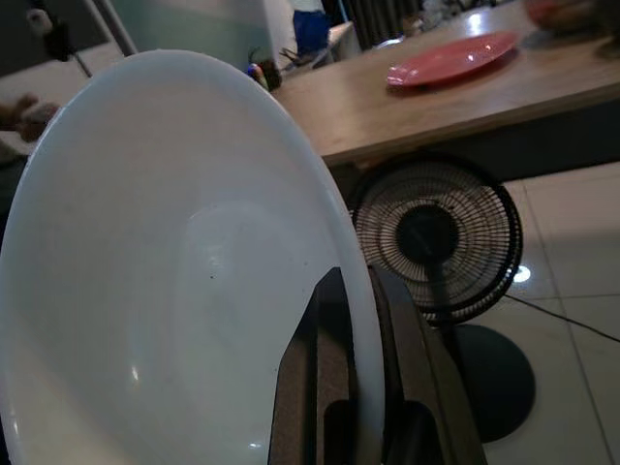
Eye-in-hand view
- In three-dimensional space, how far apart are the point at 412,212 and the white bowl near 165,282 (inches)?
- 25.2 in
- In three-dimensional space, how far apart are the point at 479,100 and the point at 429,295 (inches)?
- 14.7 in
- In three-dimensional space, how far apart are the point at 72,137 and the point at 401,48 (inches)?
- 40.8 in
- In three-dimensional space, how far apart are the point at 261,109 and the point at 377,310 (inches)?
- 1.9 in
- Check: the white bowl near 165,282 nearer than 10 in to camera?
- yes
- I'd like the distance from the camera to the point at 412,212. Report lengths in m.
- 0.737 m
